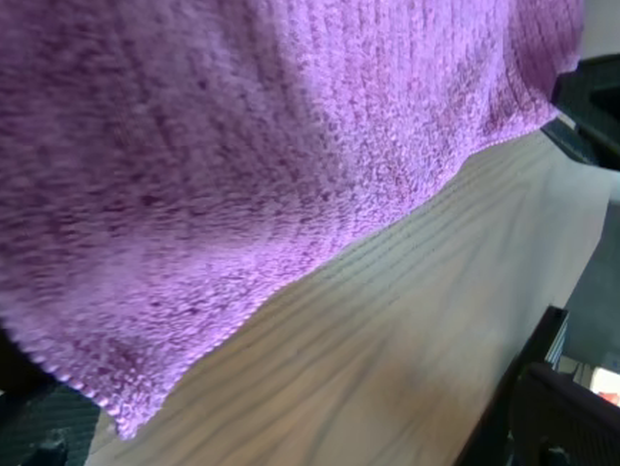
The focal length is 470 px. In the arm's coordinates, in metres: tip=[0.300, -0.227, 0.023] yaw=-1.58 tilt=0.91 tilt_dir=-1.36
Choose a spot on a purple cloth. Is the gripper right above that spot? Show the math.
Purple cloth: pixel (162, 125)
Going straight down, the gripper lands at: (198, 334)
Gap right in the image ~ -0.010 m
Gap up in the image ~ 0.051 m
Image right, in the arm's axes = (cos(yaw), sin(yaw)) = (cos(-1.58), sin(-1.58)) = (-0.009, -1.000)
Image up, in the arm's axes = (-sin(yaw), cos(yaw)) = (1.000, -0.009)
Move = gap right * image right + gap up * image up = -0.010 * (-0.009, -1.000) + 0.051 * (1.000, -0.009) = (0.051, 0.010) m
Goal = tip + move = (0.300, -0.227) + (0.051, 0.010) = (0.351, -0.217) m
Distance to move = sqrt(0.051**2 + 0.010**2) = 0.052 m
Lined up (within 0.02 m)? 0.052 >= 0.02, so no
